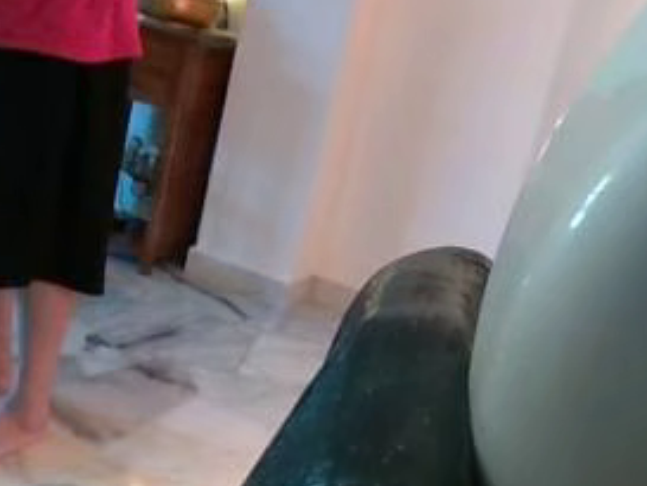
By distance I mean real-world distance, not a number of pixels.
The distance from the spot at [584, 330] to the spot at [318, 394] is 0.9 in.
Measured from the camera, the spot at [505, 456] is 2.3 in away.
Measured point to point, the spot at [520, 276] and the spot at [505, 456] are 0.4 in apart.
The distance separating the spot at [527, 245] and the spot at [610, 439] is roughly 0.5 in.
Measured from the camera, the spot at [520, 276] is 2.3 in away.
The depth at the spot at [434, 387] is 2.6 in.
